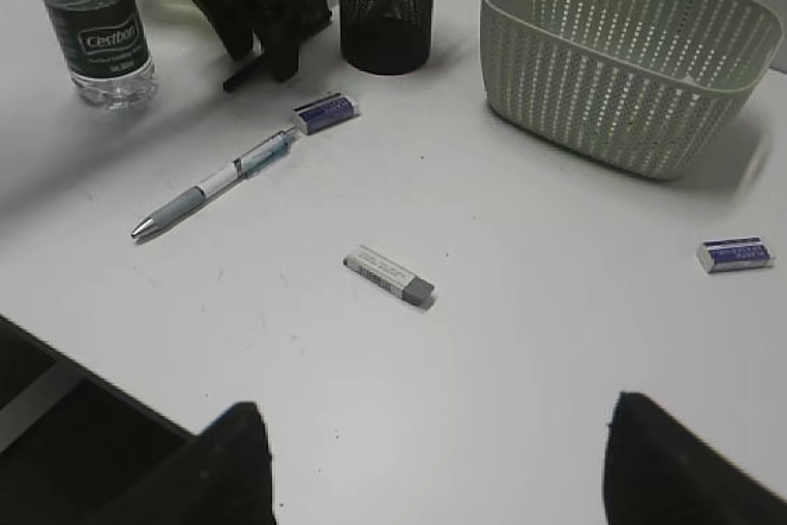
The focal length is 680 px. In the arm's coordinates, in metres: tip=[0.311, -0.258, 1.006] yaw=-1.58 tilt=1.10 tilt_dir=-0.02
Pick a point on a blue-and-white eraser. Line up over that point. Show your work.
Blue-and-white eraser: pixel (748, 252)
Going straight down, the gripper lands: below the picture
Error right in the picture ~ 0.218 m
Error up in the picture ~ 0.257 m
Picture right, in the arm's axes = (cos(yaw), sin(yaw)) = (cos(-1.58), sin(-1.58)) = (-0.009, -1.000)
Picture up, in the arm's axes = (-sin(yaw), cos(yaw)) = (1.000, -0.009)
Move = error right * picture right + error up * picture up = 0.218 * (-0.009, -1.000) + 0.257 * (1.000, -0.009) = (0.255, -0.220) m
New position = tip + move = (0.311, -0.258) + (0.255, -0.220) = (0.566, -0.478) m
Distance to move = sqrt(0.255**2 + (-0.220)**2) = 0.337 m
Already lined up (within 0.02 m)? 0.337 >= 0.02, so no
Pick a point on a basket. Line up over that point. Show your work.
Basket: pixel (631, 83)
Going straight down, the gripper lands: below the picture
Error right in the picture ~ 0.134 m
Error up in the picture ~ 0.337 m
Picture right, in the arm's axes = (cos(yaw), sin(yaw)) = (cos(-1.58), sin(-1.58)) = (-0.009, -1.000)
Picture up, in the arm's axes = (-sin(yaw), cos(yaw)) = (1.000, -0.009)
Move = error right * picture right + error up * picture up = 0.134 * (-0.009, -1.000) + 0.337 * (1.000, -0.009) = (0.336, -0.137) m
New position = tip + move = (0.311, -0.258) + (0.336, -0.137) = (0.647, -0.395) m
Distance to move = sqrt(0.336**2 + (-0.137)**2) = 0.363 m
Already lined up (within 0.02 m)? 0.363 >= 0.02, so no
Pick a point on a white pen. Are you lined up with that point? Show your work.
White pen: pixel (274, 147)
Going straight down, the gripper lands: below the picture
Error right in the picture ~ -0.105 m
Error up in the picture ~ 0.338 m
Picture right, in the arm's axes = (cos(yaw), sin(yaw)) = (cos(-1.58), sin(-1.58)) = (-0.009, -1.000)
Picture up, in the arm's axes = (-sin(yaw), cos(yaw)) = (1.000, -0.009)
Move = error right * picture right + error up * picture up = -0.105 * (-0.009, -1.000) + 0.338 * (1.000, -0.009) = (0.339, 0.102) m
New position = tip + move = (0.311, -0.258) + (0.339, 0.102) = (0.650, -0.156) m
Distance to move = sqrt(0.339**2 + 0.102**2) = 0.354 m
Lined up (within 0.02 m)? 0.354 >= 0.02, so no
